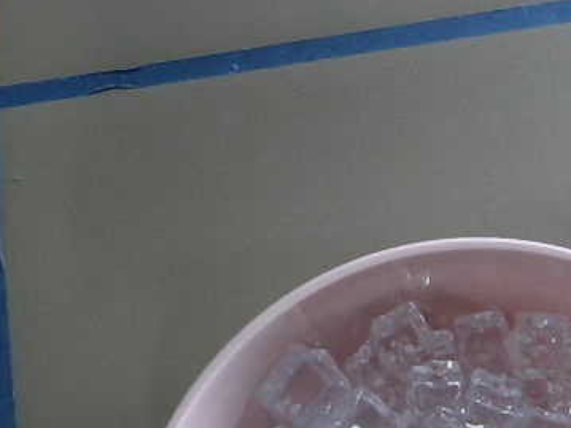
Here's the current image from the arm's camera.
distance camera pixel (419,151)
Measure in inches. roughly 12.4 in
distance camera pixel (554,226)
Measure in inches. roughly 12.1 in
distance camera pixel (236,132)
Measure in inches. roughly 12.7 in
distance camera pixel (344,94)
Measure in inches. roughly 12.6 in
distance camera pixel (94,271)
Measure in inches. roughly 12.8 in
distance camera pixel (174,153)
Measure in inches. roughly 12.8 in
